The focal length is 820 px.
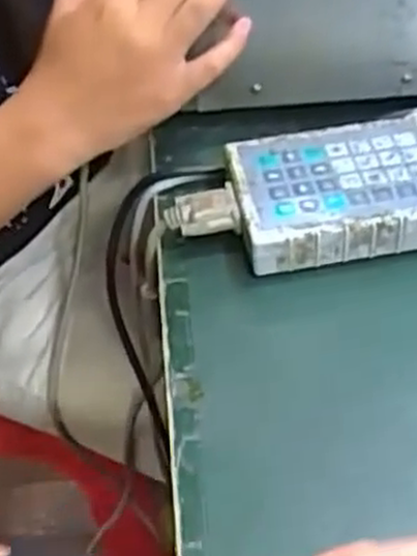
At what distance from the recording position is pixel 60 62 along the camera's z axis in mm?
489

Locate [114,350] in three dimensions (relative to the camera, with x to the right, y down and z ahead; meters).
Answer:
(-0.073, 0.057, 0.641)

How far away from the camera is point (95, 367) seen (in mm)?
640

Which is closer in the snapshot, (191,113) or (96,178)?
(191,113)

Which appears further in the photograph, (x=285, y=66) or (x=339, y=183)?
(x=285, y=66)

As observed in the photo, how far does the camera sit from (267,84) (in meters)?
0.553

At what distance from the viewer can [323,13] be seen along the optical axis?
0.514m

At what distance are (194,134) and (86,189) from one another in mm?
190

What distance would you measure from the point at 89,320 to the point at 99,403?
0.226ft

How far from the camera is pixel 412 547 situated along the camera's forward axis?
0.911ft

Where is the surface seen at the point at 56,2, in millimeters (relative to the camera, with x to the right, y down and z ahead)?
(-88, -159, 504)

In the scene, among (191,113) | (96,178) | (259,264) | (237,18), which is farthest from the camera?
(96,178)

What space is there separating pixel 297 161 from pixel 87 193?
29.4 cm

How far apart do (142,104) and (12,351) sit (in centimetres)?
25.7

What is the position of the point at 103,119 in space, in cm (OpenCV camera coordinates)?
(-6.1, -9.3, 50.4)

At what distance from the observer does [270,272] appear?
1.541ft

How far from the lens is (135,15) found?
48.3 centimetres

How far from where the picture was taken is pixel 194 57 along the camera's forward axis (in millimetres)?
510

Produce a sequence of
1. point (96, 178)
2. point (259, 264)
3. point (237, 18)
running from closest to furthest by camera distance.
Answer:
point (259, 264)
point (237, 18)
point (96, 178)

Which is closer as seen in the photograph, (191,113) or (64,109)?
(64,109)

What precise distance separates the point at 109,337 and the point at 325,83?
24.7cm

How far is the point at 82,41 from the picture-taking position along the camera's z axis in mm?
486

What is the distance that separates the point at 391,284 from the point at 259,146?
4.78 inches
